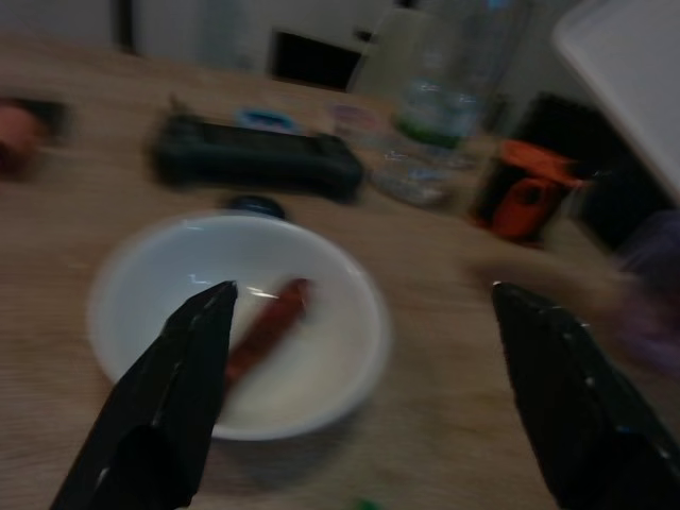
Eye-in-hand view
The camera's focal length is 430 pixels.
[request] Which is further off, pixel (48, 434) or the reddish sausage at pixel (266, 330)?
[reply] the reddish sausage at pixel (266, 330)
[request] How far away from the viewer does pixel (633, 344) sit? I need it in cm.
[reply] roughly 36 centimetres
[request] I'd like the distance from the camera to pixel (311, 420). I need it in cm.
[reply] roughly 20 centimetres
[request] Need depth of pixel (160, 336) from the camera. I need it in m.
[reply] roughly 0.08 metres
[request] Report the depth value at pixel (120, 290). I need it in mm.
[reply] roughly 218 millimetres
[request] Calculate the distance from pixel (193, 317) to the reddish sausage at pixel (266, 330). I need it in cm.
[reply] roughly 17 centimetres
